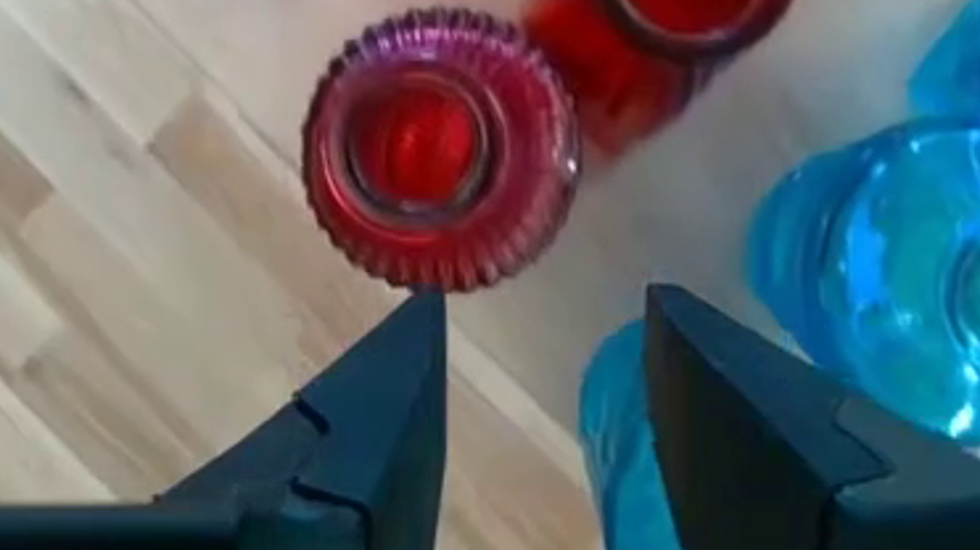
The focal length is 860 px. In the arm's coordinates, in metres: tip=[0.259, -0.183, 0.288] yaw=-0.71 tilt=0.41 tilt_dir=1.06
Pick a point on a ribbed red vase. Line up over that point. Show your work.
Ribbed red vase: at (434, 154)
Where the gripper would land: (545, 258)
Gap right in the picture ≈ -0.018 m
Gap up in the picture ≈ 0.023 m
Picture right, in the arm's axes = (cos(yaw), sin(yaw)) = (cos(-0.71), sin(-0.71)) = (0.758, -0.652)
Picture up, in the arm's axes = (-sin(yaw), cos(yaw)) = (0.652, 0.758)
Move = gap right * picture right + gap up * picture up = -0.018 * (0.758, -0.652) + 0.023 * (0.652, 0.758) = (0.001, 0.029) m
New position = tip + move = (0.259, -0.183) + (0.001, 0.029) = (0.260, -0.154) m
Distance to move = sqrt(0.001^2 + 0.029^2) = 0.029 m
Lined up before moving (within 0.02 m)? 0.029 >= 0.02, so no
